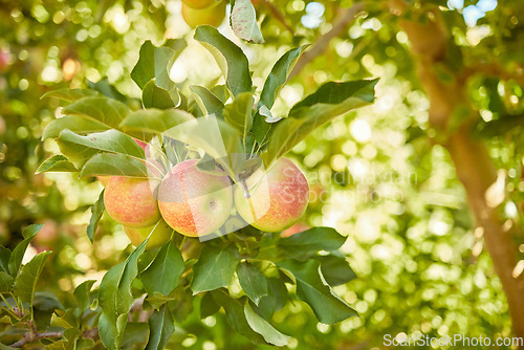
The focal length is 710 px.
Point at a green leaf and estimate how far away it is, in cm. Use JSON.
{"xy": [317, 114], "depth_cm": 59.2}
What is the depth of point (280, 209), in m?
0.69
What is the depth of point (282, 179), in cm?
68.7
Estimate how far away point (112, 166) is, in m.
0.66
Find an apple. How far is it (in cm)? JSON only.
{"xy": [194, 199], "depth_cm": 66.8}
